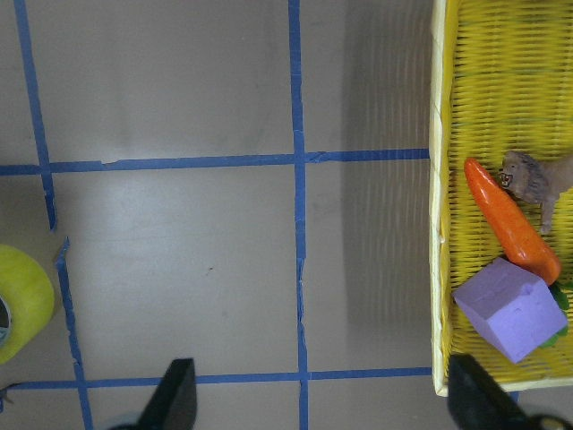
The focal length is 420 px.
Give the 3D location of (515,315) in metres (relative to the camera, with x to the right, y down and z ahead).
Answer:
(0.197, 0.086, 0.360)

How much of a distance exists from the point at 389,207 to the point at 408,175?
36 mm

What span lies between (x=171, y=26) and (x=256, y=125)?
11.3 cm

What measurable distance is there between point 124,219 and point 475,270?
351 mm

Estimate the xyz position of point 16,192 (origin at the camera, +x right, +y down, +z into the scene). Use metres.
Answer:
(-0.263, -0.023, 0.403)

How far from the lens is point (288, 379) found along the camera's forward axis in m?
0.46

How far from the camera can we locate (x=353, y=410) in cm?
46.8

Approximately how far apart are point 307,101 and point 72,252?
277 millimetres

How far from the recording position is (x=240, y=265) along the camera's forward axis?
0.42 metres

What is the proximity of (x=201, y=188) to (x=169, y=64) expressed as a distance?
115 mm

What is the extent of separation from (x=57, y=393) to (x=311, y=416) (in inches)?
11.17

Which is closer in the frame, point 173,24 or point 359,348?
point 173,24

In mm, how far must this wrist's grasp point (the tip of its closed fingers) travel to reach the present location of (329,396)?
337

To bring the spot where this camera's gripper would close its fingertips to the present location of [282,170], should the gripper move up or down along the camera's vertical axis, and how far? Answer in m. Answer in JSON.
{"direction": "up", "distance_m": 0.102}

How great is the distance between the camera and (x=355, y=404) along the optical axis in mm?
466

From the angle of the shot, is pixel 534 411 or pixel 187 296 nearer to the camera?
pixel 187 296

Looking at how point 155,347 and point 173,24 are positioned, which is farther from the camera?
point 155,347

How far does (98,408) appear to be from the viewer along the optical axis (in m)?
0.47

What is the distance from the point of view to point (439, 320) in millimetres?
360

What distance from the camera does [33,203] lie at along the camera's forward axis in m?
0.41

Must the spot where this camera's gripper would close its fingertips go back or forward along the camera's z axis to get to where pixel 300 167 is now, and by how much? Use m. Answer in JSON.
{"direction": "forward", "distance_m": 0.239}

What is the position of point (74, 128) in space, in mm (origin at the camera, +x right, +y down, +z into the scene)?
(-198, -82, 387)

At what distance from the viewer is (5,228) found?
413 mm

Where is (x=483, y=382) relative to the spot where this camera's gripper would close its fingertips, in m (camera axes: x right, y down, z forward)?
(0.046, -0.008, -0.037)

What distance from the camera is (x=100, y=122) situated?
386 mm
